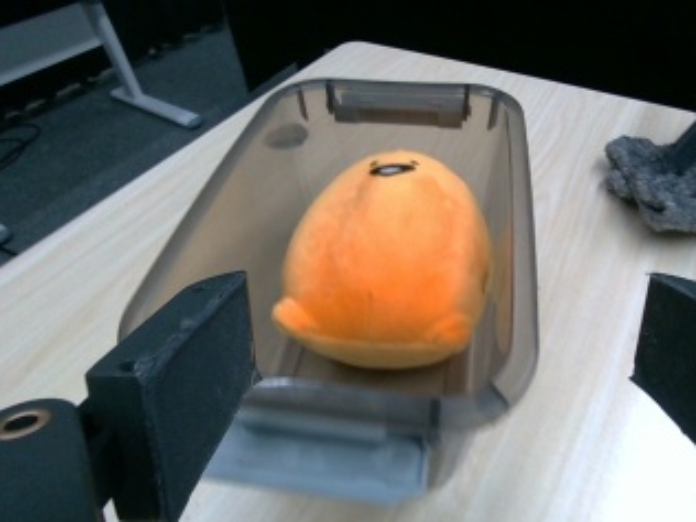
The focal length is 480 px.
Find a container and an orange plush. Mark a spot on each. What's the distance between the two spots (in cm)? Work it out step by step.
Container: pixel (346, 432), depth ≈ 17.3 cm
Orange plush: pixel (388, 252), depth ≈ 25.3 cm
Difference in the image plane ≈ 6.9 cm
Depth difference = 25.3 − 17.3 = 8.0 cm
Straight-line distance = √(difference in the image plane² + depth difference²) = √(6.9² + 8.0²) = 10.6 cm
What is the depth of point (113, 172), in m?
1.654
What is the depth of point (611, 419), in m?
0.290
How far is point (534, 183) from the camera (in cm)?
44.9
